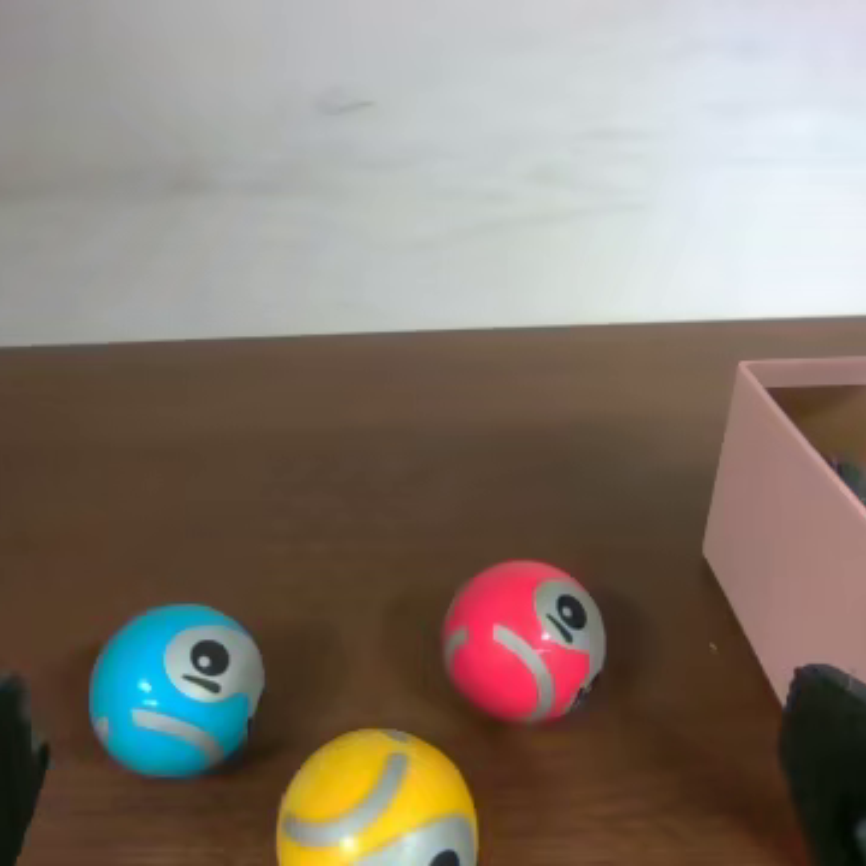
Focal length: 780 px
I'm curious, is the blue ball seen at [179, 677] wider than 2.2 centimeters?
yep
In terms of the image's left and right, which way does the blue ball seen at [179, 677] go to reach the yellow ball seen at [376, 809]?
right
To get the blue ball seen at [179, 677] onto the yellow ball seen at [376, 809], is the required image direction down or up?
down
